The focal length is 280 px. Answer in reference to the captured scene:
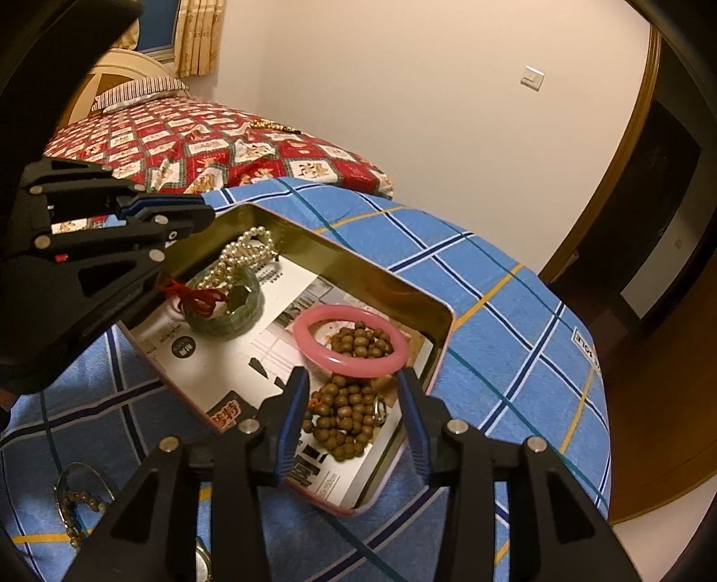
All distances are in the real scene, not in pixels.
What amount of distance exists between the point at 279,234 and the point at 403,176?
1291 millimetres

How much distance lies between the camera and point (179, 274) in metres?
0.188

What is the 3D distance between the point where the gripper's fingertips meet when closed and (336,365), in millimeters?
22

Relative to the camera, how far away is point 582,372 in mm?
214

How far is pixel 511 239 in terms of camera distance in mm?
1085

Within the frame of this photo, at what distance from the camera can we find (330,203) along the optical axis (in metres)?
0.304

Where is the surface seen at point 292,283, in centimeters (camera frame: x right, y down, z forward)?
(-4.8, -1.8, 22.5)

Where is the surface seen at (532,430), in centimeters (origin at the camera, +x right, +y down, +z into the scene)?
(15.0, 10.3, 17.2)

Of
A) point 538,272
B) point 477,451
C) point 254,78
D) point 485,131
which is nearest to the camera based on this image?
point 477,451

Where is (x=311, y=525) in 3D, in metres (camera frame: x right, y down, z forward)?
(-0.021, 0.122, 0.114)

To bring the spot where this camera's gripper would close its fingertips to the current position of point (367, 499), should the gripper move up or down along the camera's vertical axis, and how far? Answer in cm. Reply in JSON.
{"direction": "down", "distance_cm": 5.0}

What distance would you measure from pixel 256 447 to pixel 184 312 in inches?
5.54

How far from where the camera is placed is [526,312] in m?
0.258

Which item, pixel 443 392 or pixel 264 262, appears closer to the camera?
pixel 443 392

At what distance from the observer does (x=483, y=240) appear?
1.094ft

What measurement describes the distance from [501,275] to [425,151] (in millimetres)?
1135

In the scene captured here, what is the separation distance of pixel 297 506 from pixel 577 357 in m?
0.309

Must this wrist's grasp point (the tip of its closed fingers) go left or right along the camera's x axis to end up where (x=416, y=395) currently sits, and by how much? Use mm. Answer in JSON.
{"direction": "right", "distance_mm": 24}

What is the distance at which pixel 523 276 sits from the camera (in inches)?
11.58

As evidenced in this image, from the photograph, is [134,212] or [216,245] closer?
[134,212]

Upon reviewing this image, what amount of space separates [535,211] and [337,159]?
0.955 m

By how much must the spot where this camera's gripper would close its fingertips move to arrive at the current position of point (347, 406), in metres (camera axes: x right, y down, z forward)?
(-0.003, 0.020, 0.016)

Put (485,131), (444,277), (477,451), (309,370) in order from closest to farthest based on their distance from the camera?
(477,451) → (309,370) → (444,277) → (485,131)

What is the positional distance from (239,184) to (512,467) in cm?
41.1

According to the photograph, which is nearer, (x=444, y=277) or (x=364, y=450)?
(x=364, y=450)

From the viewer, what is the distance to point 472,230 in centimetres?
120.3

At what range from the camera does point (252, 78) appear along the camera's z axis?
5.169 ft
